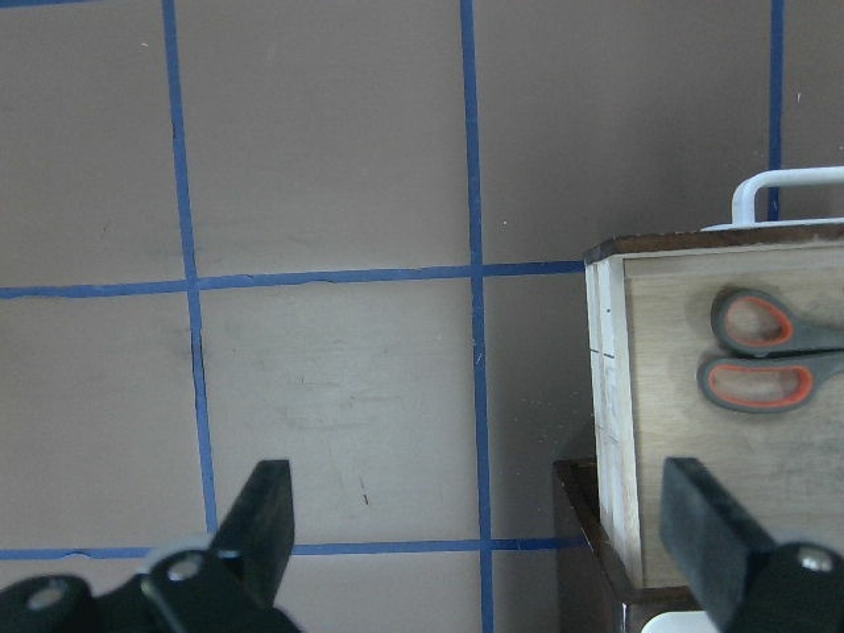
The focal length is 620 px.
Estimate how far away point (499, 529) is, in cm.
52.5
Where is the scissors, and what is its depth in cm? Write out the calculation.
Location: (795, 355)
Opposite edges: (761, 412), (785, 306)
Size in the image = √((785 - 761)² + (412 - 306)²) = 109 px
True size ≈ 6.6 cm
Distance from the camera = focal length × true size / size in the image = 620 × 6.6 / 109 = 37.5 cm
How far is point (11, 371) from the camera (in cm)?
52.6
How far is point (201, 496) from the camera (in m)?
0.532
